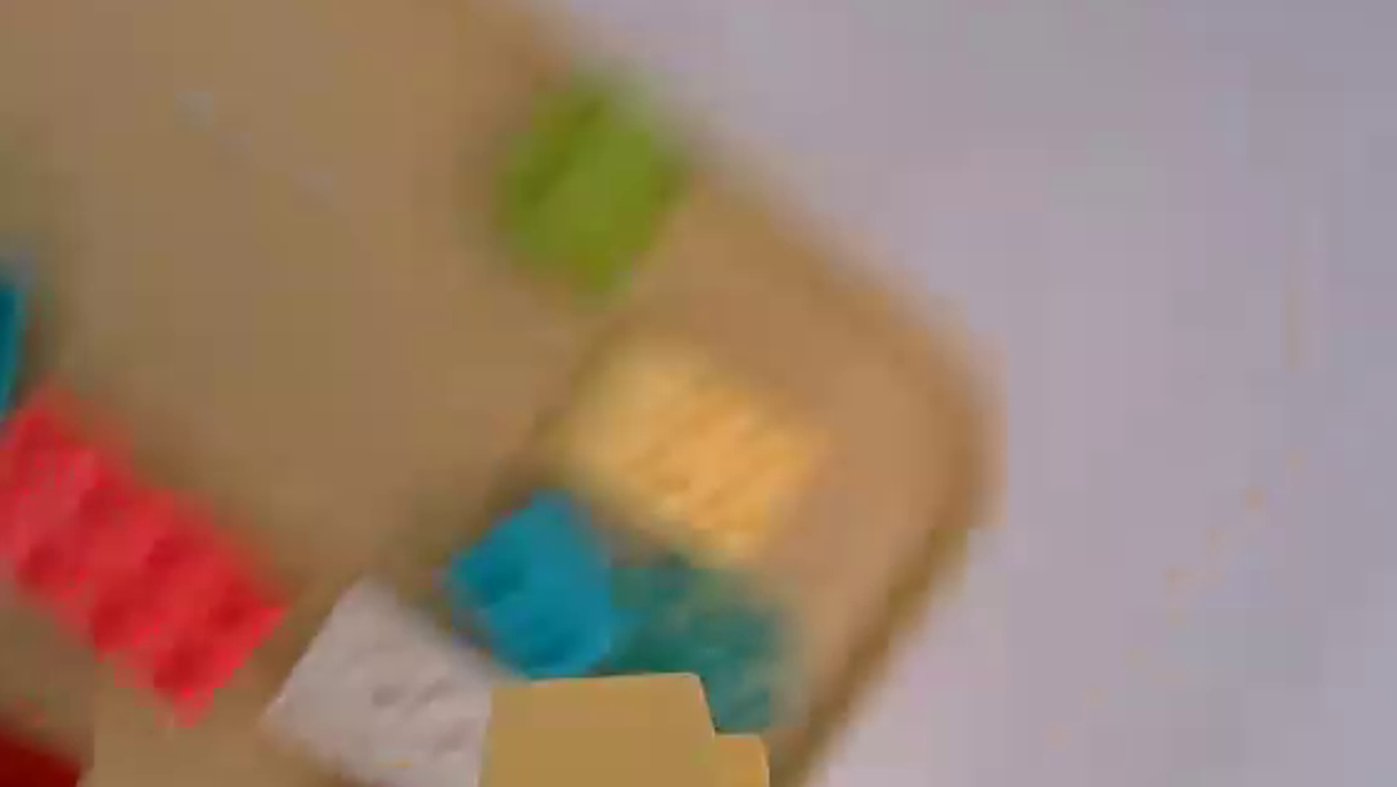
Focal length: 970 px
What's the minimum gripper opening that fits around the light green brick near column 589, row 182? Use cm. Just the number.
3.6
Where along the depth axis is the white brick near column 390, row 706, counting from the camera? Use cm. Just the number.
18.9
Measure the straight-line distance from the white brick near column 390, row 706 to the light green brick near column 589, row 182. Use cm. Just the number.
10.9
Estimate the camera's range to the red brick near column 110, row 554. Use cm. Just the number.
18.1
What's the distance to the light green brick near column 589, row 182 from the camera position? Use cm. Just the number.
18.9
